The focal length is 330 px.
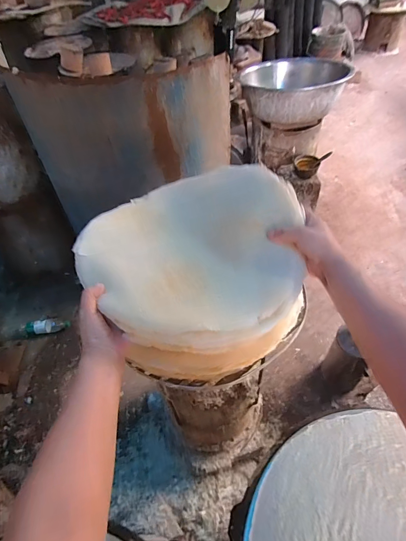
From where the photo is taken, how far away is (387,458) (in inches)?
17.53

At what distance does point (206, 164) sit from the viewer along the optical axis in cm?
135.3

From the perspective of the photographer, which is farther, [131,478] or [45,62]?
[45,62]

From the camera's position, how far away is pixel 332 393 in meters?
1.34

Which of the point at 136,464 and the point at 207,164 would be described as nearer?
the point at 136,464

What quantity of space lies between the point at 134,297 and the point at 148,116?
868mm

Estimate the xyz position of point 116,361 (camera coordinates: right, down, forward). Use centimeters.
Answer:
(-11.4, 12.1, 43.4)

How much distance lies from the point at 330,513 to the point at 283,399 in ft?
3.13

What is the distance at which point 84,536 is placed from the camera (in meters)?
0.26

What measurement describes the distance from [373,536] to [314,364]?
107.5 centimetres

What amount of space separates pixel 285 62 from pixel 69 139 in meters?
1.30

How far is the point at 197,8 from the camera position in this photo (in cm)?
226.9

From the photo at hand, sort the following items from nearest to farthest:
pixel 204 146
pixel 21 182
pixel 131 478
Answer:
pixel 131 478
pixel 204 146
pixel 21 182

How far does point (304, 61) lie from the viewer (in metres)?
1.78

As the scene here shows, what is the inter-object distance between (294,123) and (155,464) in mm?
1632

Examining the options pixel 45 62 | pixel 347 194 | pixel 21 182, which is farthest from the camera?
pixel 347 194

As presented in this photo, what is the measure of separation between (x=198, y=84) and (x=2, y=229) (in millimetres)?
1137

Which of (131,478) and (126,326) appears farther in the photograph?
(131,478)

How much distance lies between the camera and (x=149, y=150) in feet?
3.90

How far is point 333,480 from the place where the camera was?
433 mm

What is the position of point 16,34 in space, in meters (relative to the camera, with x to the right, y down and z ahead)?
(-1.239, -1.573, 2.176)

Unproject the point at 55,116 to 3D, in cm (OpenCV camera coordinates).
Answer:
(-51.4, -54.0, 114.5)

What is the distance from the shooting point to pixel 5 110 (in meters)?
1.28
